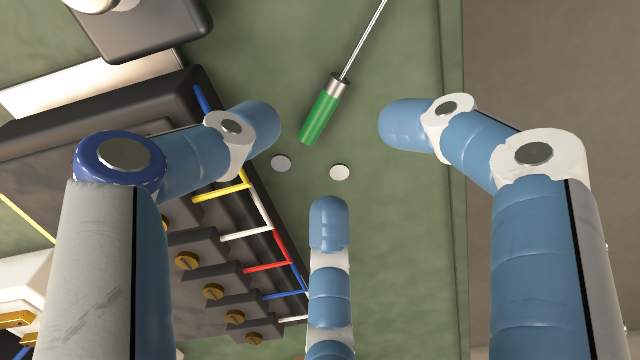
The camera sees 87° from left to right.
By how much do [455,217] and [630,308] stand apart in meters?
2.50

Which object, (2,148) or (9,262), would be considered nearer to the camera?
(2,148)

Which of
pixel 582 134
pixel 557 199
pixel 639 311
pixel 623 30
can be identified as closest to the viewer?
pixel 557 199

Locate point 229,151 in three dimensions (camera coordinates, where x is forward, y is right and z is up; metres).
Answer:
(0.097, -0.026, 0.008)

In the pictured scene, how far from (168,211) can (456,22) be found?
1.277 ft

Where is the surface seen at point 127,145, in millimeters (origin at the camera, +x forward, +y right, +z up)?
(75, -43, 8)

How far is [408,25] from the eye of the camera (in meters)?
0.38

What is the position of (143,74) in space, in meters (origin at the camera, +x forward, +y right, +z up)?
(0.410, -0.216, 0.129)

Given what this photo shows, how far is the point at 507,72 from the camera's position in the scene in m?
1.20

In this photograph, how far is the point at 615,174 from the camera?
1479 millimetres

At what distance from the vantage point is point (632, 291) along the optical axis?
2.03m

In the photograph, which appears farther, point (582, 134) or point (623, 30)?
point (582, 134)

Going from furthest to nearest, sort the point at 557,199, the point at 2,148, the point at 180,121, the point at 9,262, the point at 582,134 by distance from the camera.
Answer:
1. the point at 582,134
2. the point at 9,262
3. the point at 2,148
4. the point at 180,121
5. the point at 557,199

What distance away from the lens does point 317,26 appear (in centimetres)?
38.3

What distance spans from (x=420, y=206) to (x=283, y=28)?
348 millimetres

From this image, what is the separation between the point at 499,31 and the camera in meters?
1.11

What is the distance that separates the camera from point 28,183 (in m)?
0.41

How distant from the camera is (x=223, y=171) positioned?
0.320 feet

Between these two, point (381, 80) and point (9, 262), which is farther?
point (9, 262)

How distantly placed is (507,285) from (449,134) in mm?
48

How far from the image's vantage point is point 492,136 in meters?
0.08

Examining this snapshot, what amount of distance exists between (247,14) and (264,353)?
2.783 feet

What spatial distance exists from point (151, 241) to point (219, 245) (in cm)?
40.2
